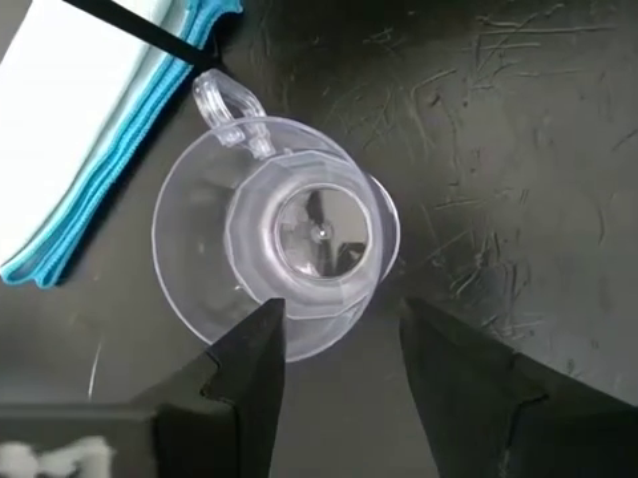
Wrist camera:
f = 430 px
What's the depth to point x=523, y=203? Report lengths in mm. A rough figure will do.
approximately 191 millimetres

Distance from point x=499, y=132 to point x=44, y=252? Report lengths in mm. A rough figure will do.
approximately 254 millimetres

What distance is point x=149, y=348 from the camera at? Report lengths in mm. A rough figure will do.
approximately 245 millimetres

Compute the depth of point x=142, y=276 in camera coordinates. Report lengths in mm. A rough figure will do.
approximately 246 millimetres

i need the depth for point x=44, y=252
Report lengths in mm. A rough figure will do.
approximately 248 millimetres

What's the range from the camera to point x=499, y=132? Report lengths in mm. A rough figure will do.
approximately 192 millimetres

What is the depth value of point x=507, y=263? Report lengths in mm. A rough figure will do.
approximately 193 millimetres

